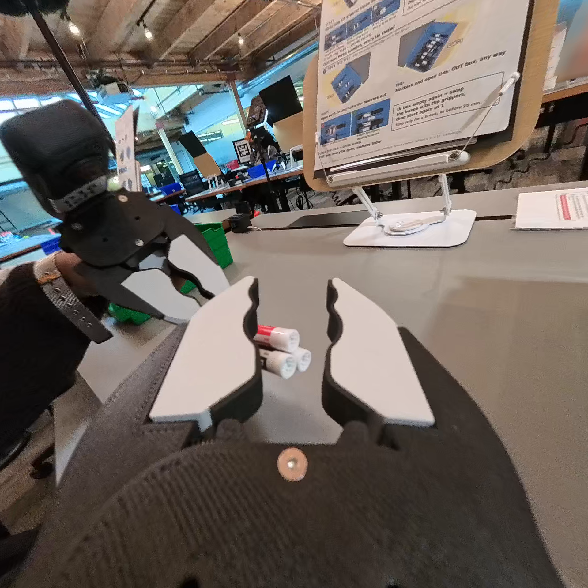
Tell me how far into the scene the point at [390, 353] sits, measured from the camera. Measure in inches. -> Its depth is about 3.3 in.
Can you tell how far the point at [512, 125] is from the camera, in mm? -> Approximately 296 mm.
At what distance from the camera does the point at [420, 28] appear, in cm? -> Roughly 33.6 cm from the viewpoint.
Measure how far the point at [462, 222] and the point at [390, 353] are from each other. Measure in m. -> Approximately 0.494 m.
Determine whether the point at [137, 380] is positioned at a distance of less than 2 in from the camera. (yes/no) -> no
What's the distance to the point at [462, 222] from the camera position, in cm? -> Roughly 45.9 cm.
